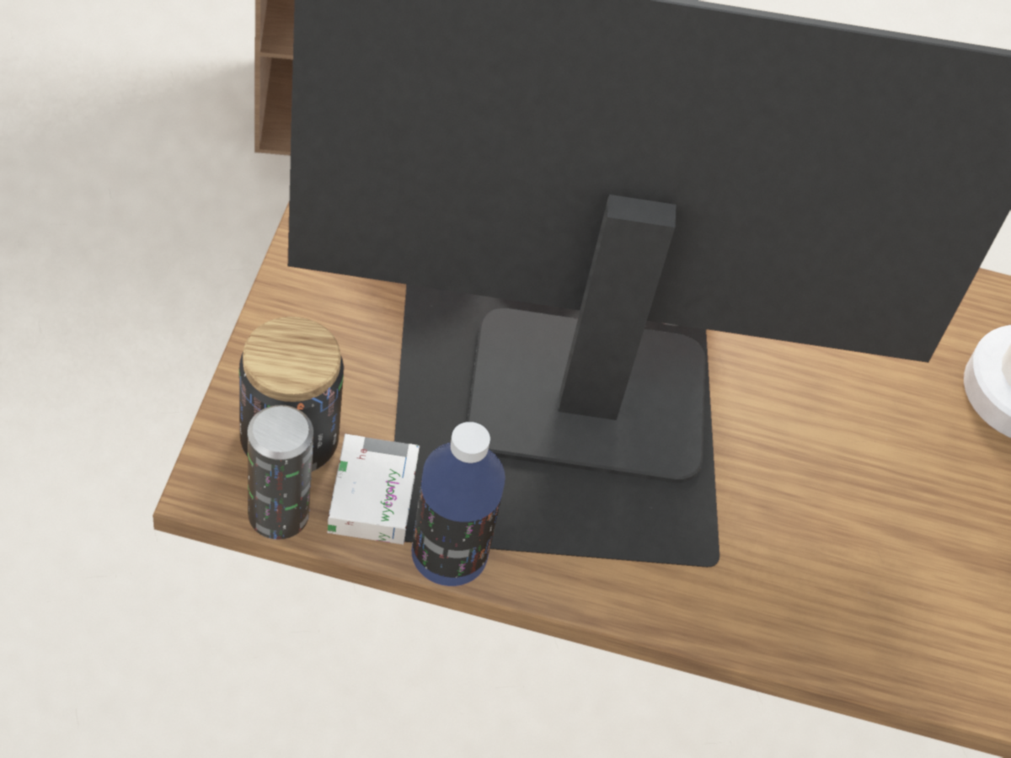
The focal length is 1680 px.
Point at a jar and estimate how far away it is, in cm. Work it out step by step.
Location: (294, 379)
Endpoints: (239, 394), (341, 394)
Span in pixels = 341 - 239 = 102 px
Physical span ≈ 8.6 cm
Depth = focal length * physical span / span in pixels = 1680 * 8.6 / 102 = 141.6 cm
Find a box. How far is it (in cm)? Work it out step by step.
Location: (373, 489)
Endpoints: (364, 538), (380, 439)
Span in pixels = sqrt((380 - 364)^2 + (538 - 439)^2) = 100 px
Physical span ≈ 9.2 cm
Depth = focal length * physical span / span in pixels = 1680 * 9.2 / 100 = 154.6 cm
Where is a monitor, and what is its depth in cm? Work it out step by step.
Location: (644, 194)
Endpoints: (288, 230), (988, 249)
Span in pixels = sqrt((988 - 288)^2 + (249 - 230)^2) = 700 px
Physical span ≈ 58.2 cm
Depth = focal length * physical span / span in pixels = 1680 * 58.2 / 700 = 139.7 cm
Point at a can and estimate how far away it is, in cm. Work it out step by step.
Location: (279, 472)
Endpoints: (248, 472), (311, 472)
Span in pixels = 311 - 248 = 63 px
Physical span ≈ 5.2 cm
Depth = focal length * physical span / span in pixels = 1680 * 5.2 / 63 = 138.7 cm
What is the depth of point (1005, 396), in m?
1.603
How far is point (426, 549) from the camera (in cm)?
141.3
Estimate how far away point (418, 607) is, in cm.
228.5
